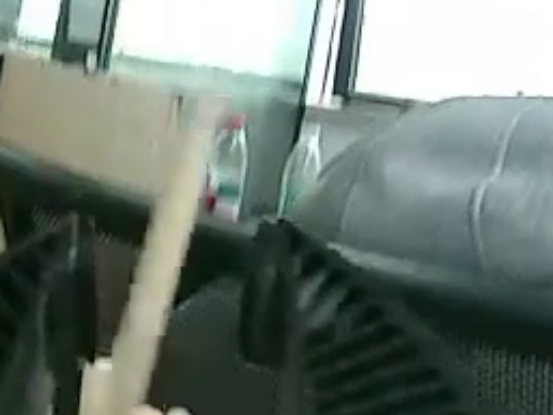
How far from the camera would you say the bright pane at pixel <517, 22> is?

230 centimeters

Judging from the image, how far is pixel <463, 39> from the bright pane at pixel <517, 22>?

12 centimeters

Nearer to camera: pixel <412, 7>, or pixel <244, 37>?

Pixel <244, 37>

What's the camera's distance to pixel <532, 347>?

46 centimeters

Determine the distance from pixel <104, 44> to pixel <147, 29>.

12 centimeters

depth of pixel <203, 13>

159 centimeters

